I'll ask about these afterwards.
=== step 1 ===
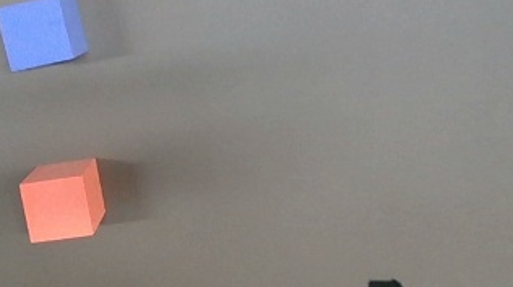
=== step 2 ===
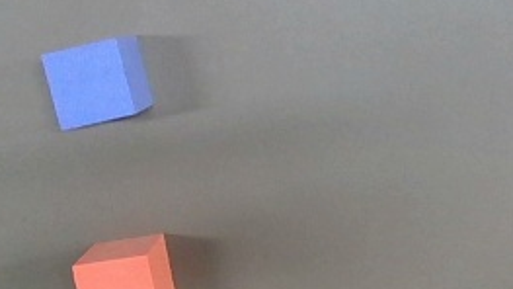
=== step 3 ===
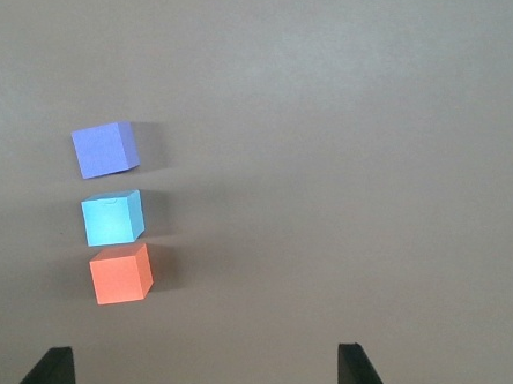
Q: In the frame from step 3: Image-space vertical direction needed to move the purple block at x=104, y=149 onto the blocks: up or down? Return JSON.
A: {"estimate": "down"}
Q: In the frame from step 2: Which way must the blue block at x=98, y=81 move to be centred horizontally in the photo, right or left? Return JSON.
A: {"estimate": "right"}
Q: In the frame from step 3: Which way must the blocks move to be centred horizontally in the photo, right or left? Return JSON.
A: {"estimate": "right"}
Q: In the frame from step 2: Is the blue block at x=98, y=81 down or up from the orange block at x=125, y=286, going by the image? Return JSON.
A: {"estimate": "up"}
